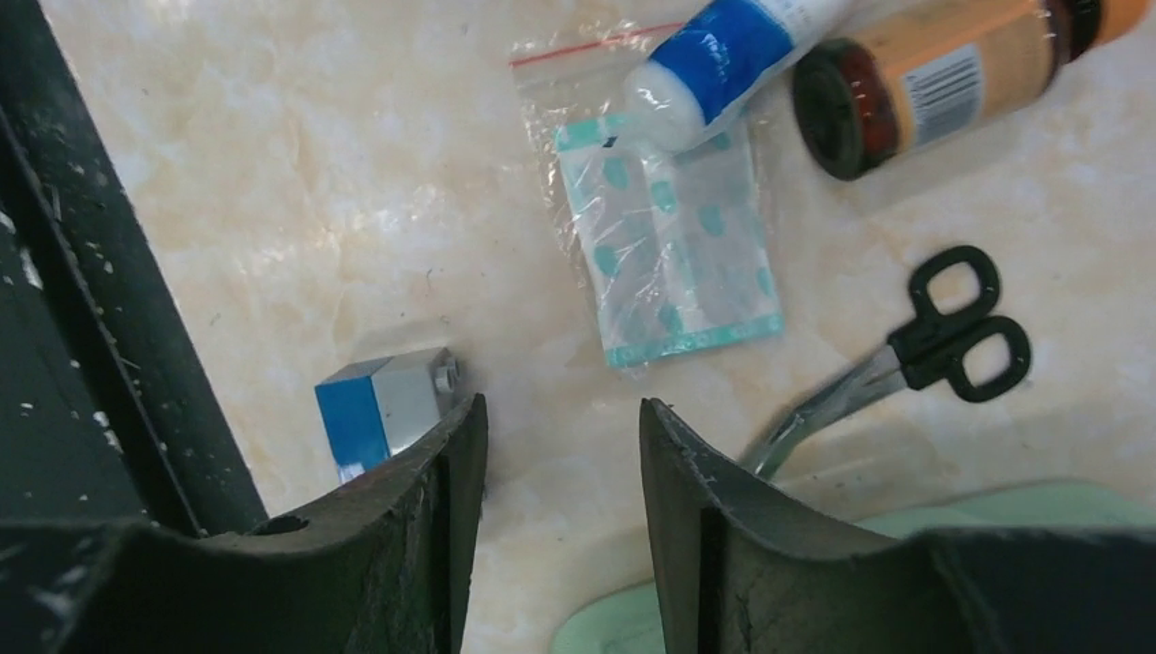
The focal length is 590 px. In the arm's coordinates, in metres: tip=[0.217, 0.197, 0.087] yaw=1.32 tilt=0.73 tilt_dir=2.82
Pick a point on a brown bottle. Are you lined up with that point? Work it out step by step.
Brown bottle: pixel (957, 60)
Spot straight below the gripper: (553, 357)
Offset right in the image ≈ 0.116 m
Offset up in the image ≈ 0.096 m
Image right, in the arm's axes = (cos(yaw), sin(yaw)) = (cos(1.32), sin(1.32)) = (0.248, 0.969)
Image up, in the arm's axes = (-sin(yaw), cos(yaw)) = (-0.969, 0.248)
Move = offset right × image right + offset up × image up = 0.116 × (0.248, 0.969) + 0.096 × (-0.969, 0.248) = (-0.064, 0.136) m
Goal = tip + move = (0.217, 0.197) + (-0.064, 0.136) = (0.153, 0.333) m
Distance to move = √((-0.064)² + 0.136²) = 0.150 m
Lined up (within 0.02 m)? 0.150 ≥ 0.02, so no
